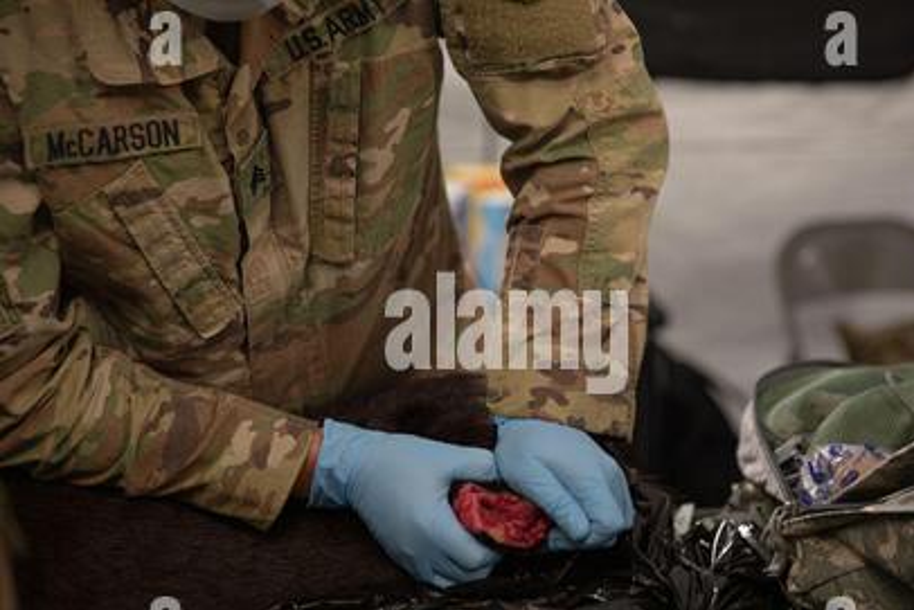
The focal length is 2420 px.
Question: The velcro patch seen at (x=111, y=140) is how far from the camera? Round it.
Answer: 170 centimetres.

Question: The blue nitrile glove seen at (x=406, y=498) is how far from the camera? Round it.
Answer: 167 centimetres.

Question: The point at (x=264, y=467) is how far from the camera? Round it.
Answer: 172 centimetres.

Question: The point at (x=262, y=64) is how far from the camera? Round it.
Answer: 174 centimetres.

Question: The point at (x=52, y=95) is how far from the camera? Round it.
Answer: 168 centimetres.

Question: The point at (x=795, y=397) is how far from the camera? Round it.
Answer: 178 centimetres.

